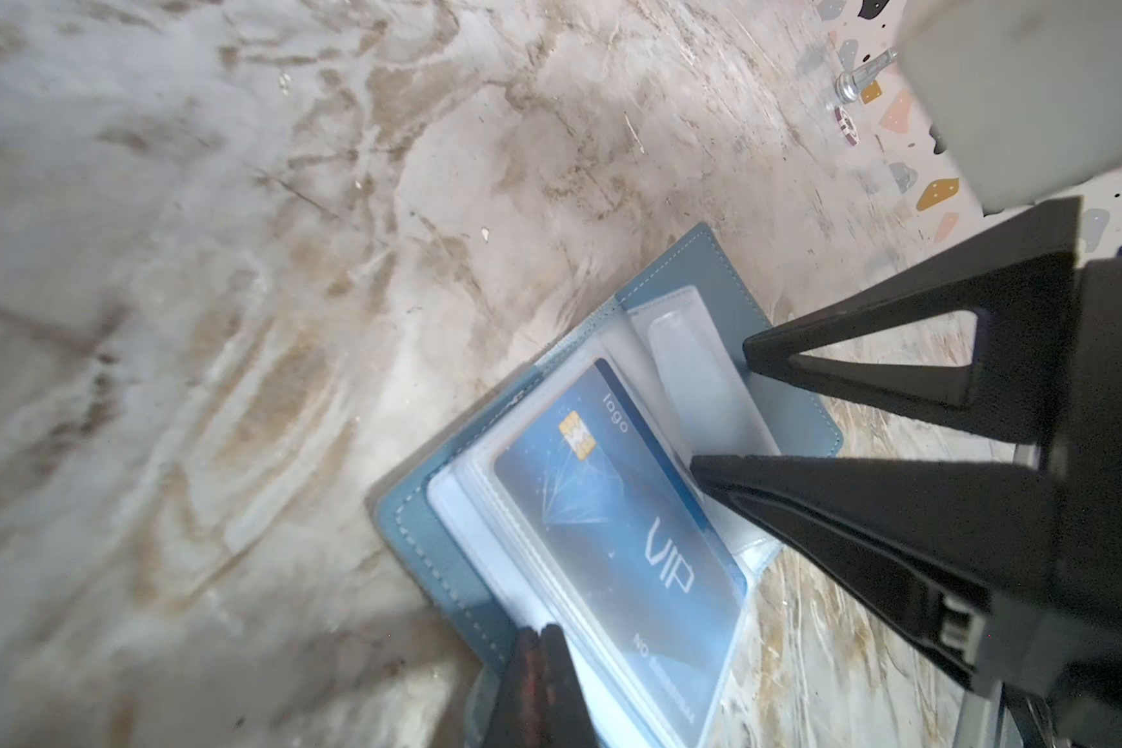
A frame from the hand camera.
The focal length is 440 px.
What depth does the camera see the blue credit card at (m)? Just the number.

0.110

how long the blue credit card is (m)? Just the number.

0.083

